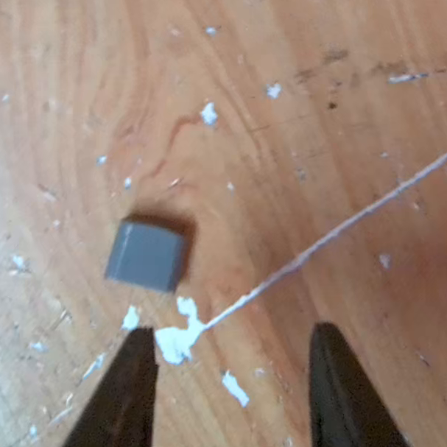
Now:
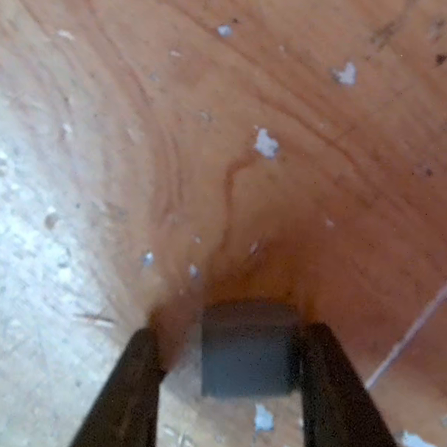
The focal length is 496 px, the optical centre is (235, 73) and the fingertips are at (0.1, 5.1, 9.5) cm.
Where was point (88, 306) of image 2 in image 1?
[44, 179]
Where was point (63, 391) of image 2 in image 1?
out of view
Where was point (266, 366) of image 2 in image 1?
[154, 276]
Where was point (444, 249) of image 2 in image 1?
[296, 236]
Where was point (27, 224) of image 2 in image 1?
[30, 102]
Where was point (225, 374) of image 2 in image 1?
[122, 271]
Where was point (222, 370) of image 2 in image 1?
[122, 267]
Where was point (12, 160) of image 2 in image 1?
[42, 53]
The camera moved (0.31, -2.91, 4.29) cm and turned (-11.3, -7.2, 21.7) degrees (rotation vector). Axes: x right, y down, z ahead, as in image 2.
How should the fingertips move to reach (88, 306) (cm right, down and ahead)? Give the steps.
Match in image 1: (44, 179)
Lens distortion: small
With the camera's turn undone = (44, 179) rotated by (11.3, 7.2, -21.7) degrees = (147, 127)
Parallax in y = 127 - 306 = -179 px
Pixels from centre = 127 - 73 = 54 px
Depth = (focal length * move down - pixels from centre * move ahead) / parallax = (496 * (-2.91) - 54 * 4.29) / (-179) = (-1443.36 - 231.66) / (-179) = -1675.02 / (-179) = 9.4 cm
Right of the camera: about -2.8 cm
Down from the camera: about 4.1 cm
Offset = (right, down, depth) - fingertips = (-2.8, 4.1, 9.4) - (0.1, 5.1, 9.5) = (-2.9, -1.0, -0.1) cm
Would the fingertips close on that exact spot? maybe
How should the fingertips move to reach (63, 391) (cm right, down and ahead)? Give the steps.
Match in image 1: out of view, so can't triangulate
Depth by eye: about 10.0 cm
Right of the camera: about -3.5 cm
Down from the camera: about 6.0 cm
Offset = (right, down, depth) - fingertips = (-3.5, 6.0, 10.0) - (0.1, 5.1, 9.5) = (-3.6, 0.9, 0.5) cm
Would the fingertips close on that exact spot? maybe
